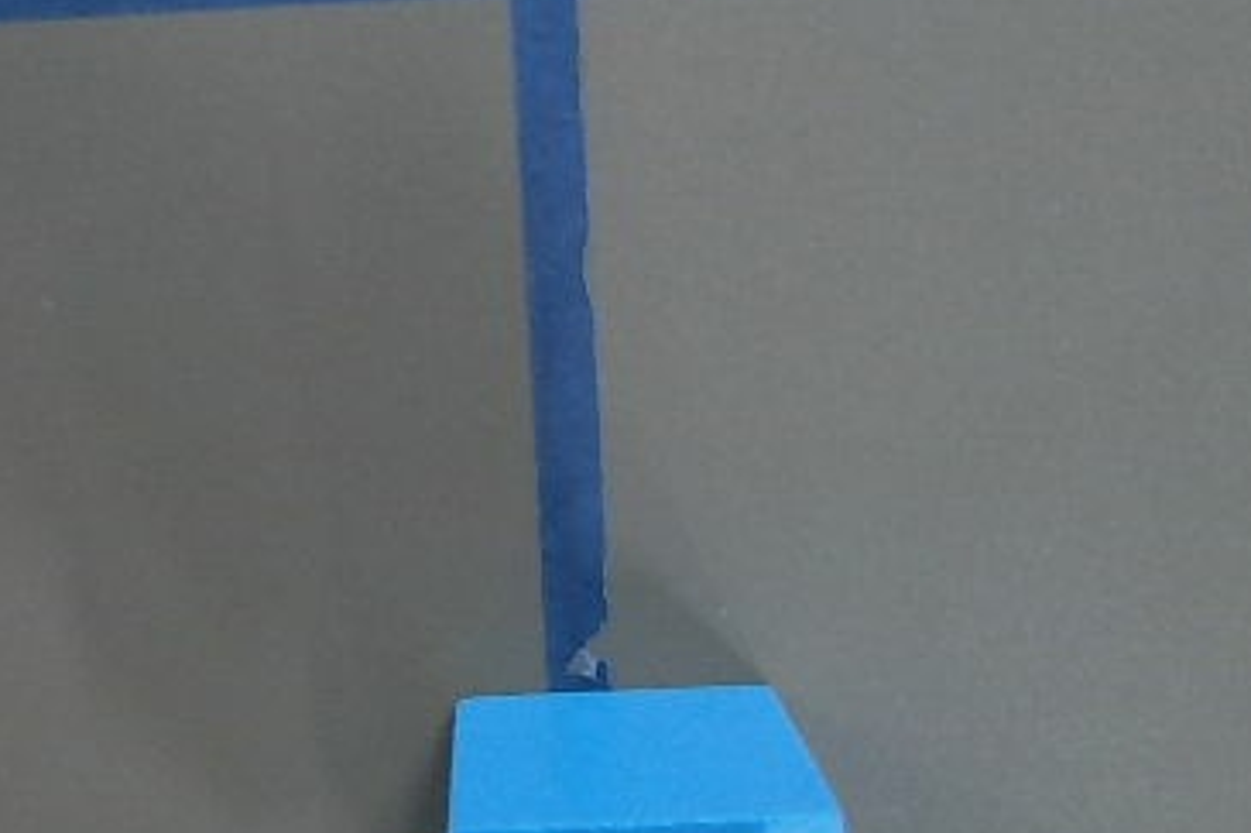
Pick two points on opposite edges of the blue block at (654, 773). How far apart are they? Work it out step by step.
Actual size ≈ 4.8 cm
Edges: (449, 777), (819, 770)
Size in the image = sqrt((819 - 449)^2 + (777 - 770)^2) = 370 px
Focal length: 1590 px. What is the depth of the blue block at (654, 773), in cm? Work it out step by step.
Distance from the camera = focal length * actual size / size in the image = 1590 * 4.8 / 370 = 20.6 cm
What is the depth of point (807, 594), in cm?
24.0
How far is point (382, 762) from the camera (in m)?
0.241
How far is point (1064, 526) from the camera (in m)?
0.241
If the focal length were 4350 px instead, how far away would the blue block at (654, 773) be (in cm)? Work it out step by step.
Distance from the camera = focal length * actual size / size in the image = 4350 * 4.8 / 370 = 56.4 cm
